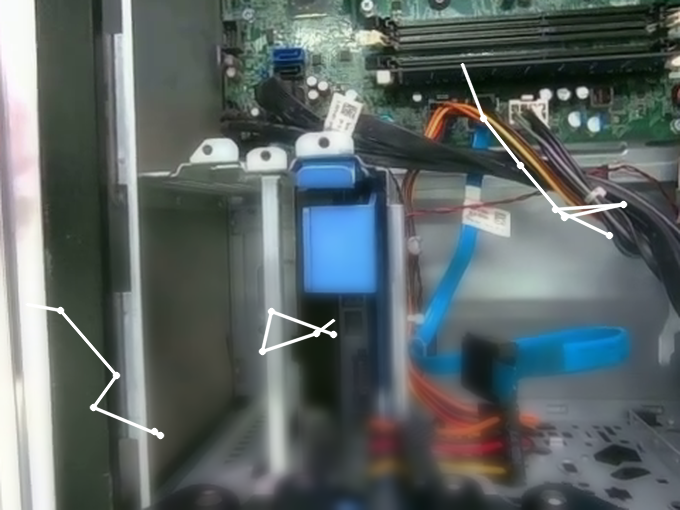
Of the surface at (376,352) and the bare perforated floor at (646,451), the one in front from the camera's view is the surface at (376,352).
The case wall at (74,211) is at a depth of 16.0 centimetres.
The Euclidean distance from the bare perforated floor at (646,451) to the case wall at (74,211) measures 27.0 centimetres.
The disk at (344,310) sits 17.3 centimetres from the camera.
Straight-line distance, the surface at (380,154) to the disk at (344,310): 9.5 centimetres.
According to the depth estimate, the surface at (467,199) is 25.5 centimetres from the camera.
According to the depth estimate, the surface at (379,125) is 23.4 centimetres from the camera.
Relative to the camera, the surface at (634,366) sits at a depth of 31.2 centimetres.
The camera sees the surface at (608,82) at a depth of 28.5 centimetres.
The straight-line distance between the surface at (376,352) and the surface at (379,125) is 10.2 centimetres.
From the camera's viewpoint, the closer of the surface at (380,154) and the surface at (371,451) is the surface at (371,451).
